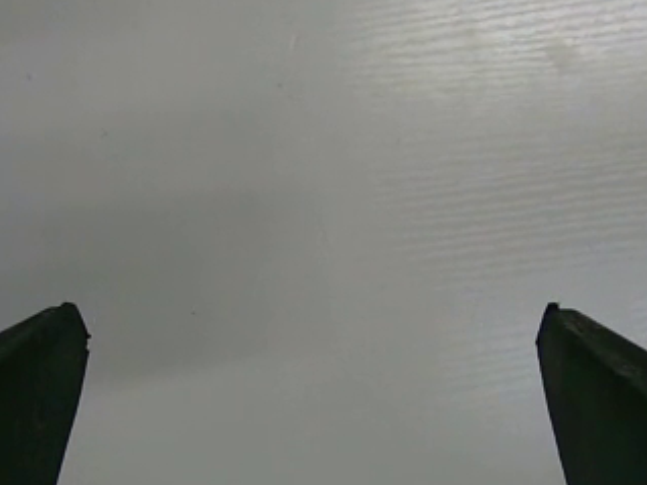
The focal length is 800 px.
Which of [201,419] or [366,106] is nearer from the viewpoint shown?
[366,106]

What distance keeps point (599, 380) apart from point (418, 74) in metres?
0.201

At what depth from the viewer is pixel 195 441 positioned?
323 millimetres

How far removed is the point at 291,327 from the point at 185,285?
0.044 metres

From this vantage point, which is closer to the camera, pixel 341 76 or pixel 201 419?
pixel 341 76

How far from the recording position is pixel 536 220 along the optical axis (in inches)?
12.41

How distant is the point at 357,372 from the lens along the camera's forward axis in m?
0.323

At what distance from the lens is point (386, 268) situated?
1.029ft

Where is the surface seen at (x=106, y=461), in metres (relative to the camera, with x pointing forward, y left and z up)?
(0.322, 0.087, -0.088)

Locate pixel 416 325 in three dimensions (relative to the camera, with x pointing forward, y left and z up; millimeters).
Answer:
(321, -38, -33)

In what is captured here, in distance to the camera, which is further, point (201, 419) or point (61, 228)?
point (201, 419)

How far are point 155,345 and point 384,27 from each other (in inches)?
5.91

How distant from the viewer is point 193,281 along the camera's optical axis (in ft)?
1.010

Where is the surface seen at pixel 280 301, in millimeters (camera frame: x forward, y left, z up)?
(313, 16, -23)

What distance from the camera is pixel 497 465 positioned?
339 millimetres

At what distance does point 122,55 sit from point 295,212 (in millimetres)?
85

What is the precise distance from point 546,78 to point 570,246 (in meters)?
0.068

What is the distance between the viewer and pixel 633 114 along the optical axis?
309 mm

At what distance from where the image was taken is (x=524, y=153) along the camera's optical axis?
1.012ft

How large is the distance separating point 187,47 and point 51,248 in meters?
0.090

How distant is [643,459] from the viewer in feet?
0.323
